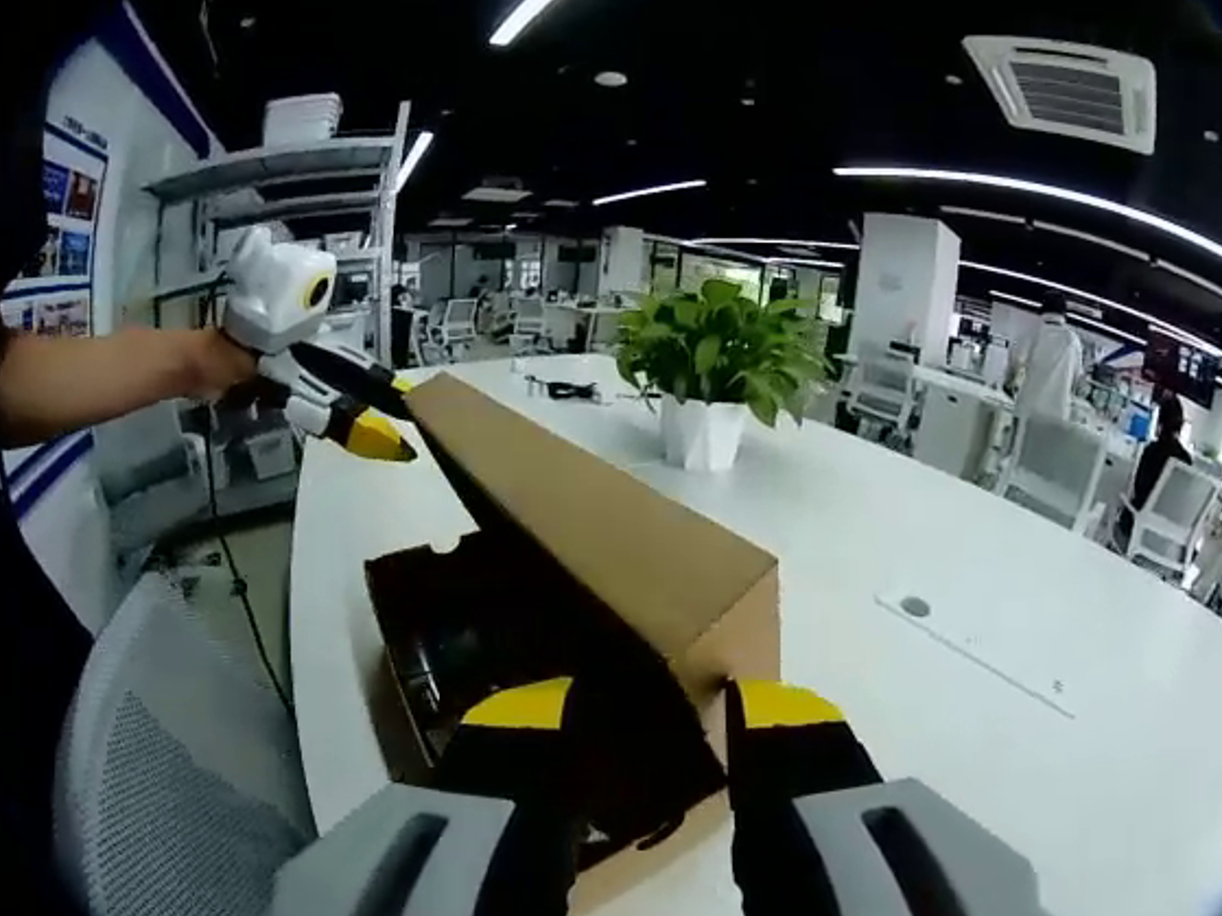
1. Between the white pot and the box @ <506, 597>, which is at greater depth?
white pot
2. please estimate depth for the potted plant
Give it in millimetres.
694
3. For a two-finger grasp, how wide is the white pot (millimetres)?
136
